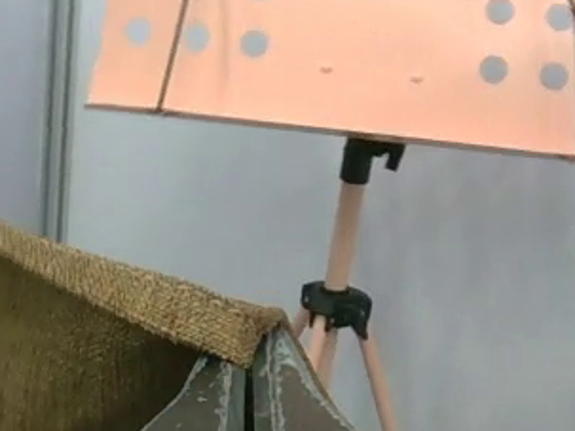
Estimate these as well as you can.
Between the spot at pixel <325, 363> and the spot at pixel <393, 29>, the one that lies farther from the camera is the spot at pixel <325, 363>.
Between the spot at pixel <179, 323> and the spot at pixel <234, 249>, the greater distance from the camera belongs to the spot at pixel <234, 249>.
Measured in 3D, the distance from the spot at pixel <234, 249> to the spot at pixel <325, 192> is 15.2 centimetres.
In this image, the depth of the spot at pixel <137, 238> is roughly 109.2 centimetres.
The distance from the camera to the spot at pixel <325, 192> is 92.3 centimetres.
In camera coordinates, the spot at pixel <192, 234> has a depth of 103.8 centimetres.
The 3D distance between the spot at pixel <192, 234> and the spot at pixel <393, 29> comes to 51.0 centimetres.
